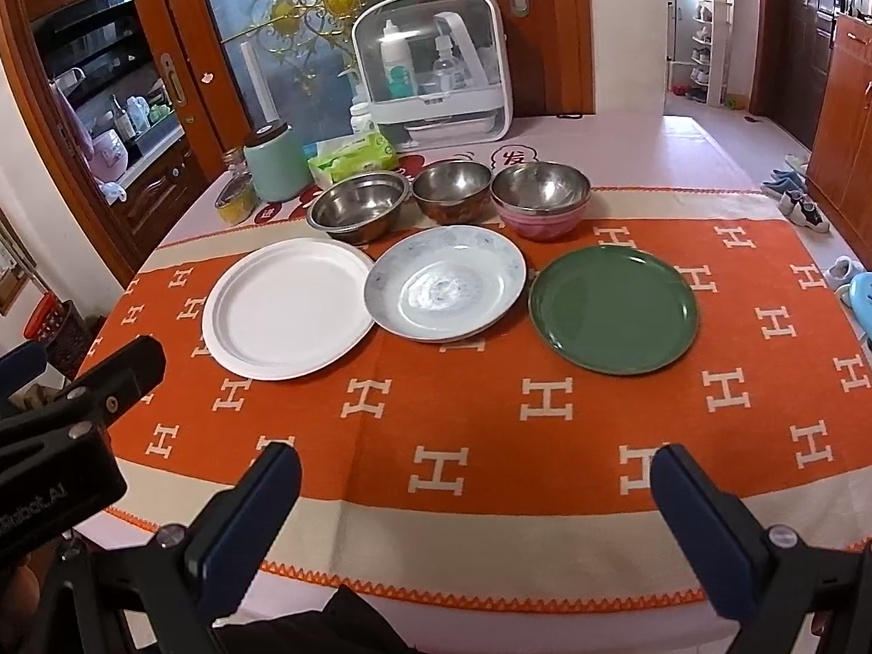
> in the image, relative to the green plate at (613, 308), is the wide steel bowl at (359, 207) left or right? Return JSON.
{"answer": "left"}
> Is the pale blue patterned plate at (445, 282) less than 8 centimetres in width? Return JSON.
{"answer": false}
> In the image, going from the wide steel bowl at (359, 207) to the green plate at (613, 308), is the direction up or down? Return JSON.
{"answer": "down"}
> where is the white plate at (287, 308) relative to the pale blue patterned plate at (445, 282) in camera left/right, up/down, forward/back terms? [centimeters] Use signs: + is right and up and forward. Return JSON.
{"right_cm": -19, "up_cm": -3, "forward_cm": 0}
